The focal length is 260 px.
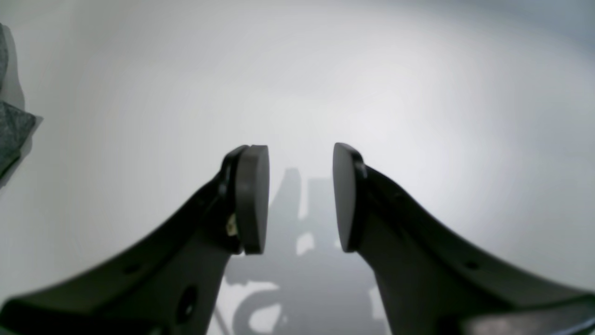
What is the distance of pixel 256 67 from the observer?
0.273 metres

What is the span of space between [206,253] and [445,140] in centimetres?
25.8

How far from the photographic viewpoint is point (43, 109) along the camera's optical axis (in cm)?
24.3

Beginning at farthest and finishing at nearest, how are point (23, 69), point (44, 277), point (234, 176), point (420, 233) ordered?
point (23, 69), point (44, 277), point (234, 176), point (420, 233)

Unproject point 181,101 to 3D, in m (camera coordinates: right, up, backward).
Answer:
(-0.117, 0.067, -0.255)

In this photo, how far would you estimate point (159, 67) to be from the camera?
267 mm

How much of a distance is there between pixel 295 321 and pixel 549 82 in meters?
0.378

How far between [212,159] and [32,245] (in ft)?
0.506

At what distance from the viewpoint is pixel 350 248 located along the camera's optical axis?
3.76 inches

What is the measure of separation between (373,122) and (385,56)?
0.087 m

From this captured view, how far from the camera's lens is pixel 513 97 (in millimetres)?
281

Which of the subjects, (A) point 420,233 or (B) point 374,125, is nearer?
(A) point 420,233

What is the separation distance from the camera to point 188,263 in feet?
0.213

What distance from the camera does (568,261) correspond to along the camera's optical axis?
224 millimetres

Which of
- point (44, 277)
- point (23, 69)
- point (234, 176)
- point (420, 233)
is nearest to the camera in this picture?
point (420, 233)

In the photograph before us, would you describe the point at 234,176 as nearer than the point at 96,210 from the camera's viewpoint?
Yes

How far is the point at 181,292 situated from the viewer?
0.207 ft

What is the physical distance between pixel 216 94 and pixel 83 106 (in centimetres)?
12.8

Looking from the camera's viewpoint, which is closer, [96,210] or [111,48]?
[96,210]

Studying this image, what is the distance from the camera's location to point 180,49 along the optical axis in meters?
0.275

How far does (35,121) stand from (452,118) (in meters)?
0.413

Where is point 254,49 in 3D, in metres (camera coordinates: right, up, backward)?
(-0.048, 0.130, -0.280)

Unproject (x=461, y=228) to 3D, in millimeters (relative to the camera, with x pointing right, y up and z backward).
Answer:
(146, -54, -228)
